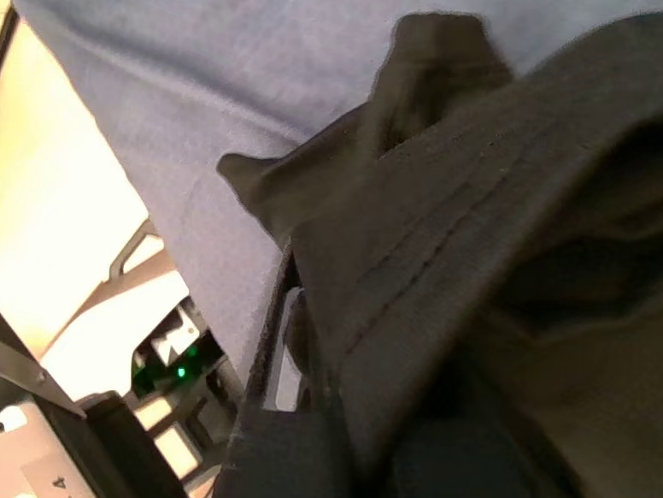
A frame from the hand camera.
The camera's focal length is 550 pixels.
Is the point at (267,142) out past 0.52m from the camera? no
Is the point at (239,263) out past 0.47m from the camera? no
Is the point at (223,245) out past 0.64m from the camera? no
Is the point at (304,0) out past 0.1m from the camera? yes
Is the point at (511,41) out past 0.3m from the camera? no
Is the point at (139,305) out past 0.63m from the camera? yes
